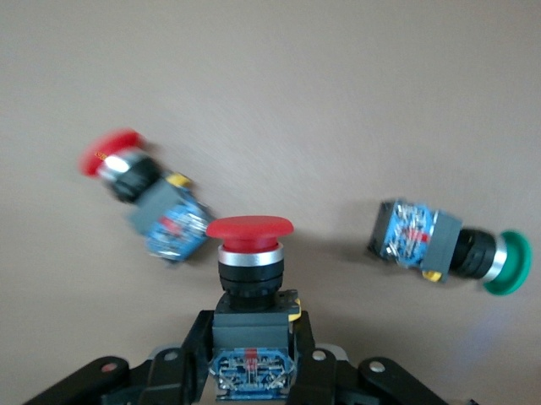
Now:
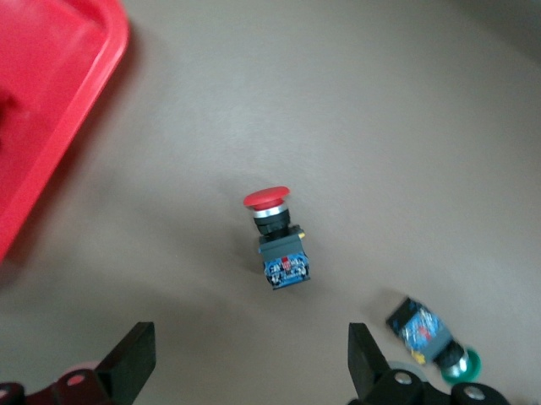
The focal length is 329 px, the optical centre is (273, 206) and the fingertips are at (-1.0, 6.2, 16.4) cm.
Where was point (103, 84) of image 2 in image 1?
out of view
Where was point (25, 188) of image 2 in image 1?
out of view
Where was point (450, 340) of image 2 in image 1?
[459, 229]
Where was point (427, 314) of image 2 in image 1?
[408, 208]
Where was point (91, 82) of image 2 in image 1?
out of view
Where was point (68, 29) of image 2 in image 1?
out of view
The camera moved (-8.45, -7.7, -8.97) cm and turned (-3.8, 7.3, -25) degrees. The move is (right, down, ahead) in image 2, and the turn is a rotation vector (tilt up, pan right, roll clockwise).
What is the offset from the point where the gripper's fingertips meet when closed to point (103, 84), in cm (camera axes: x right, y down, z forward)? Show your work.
Match in image 1: out of view, so can't triangulate
Depth by eye ≈ 23.6 cm
Right of the camera = (x − centre x) × depth / focal length = (103 − 273) × 23.6 / 329 = -12.2 cm
Down from the camera = (y − centre y) × depth / focal length = (84 − 206) × 23.6 / 329 = -8.8 cm
From the fingertips = (right, down, depth) − fingertips = (-12.2, -8.8, 23.6) − (-1.0, 6.2, 16.4) = (-11.2, -15.0, 7.2) cm
Between the fingers? no
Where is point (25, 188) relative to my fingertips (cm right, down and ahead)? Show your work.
Match in image 1: out of view, so can't triangulate
Depth by eye ≈ 23.7 cm
Right of the camera ≈ -18.1 cm
Down from the camera ≈ -1.3 cm
From the fingertips = (right, down, depth) − fingertips = (-18.1, -1.3, 23.7) − (-1.0, 6.2, 16.4) = (-17.1, -7.5, 7.3) cm
Between the fingers? no
